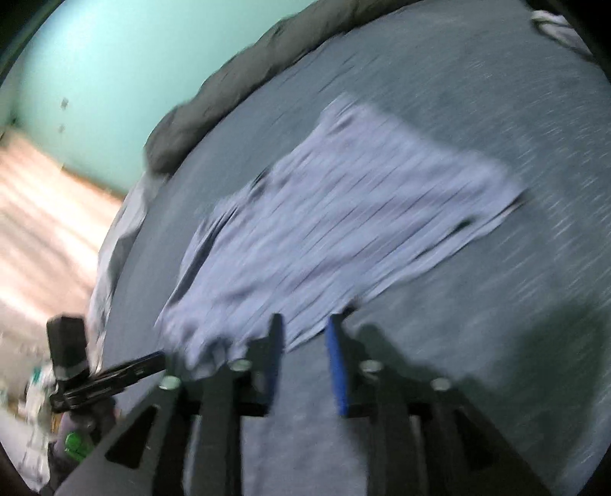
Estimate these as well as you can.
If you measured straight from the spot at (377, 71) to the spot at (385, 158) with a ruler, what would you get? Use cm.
21.4 cm

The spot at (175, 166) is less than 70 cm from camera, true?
no

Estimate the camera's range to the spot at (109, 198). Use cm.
134.3 cm

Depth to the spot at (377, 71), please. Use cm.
24.8 cm

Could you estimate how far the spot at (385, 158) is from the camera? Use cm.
17.2 cm

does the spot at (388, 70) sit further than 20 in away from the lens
no

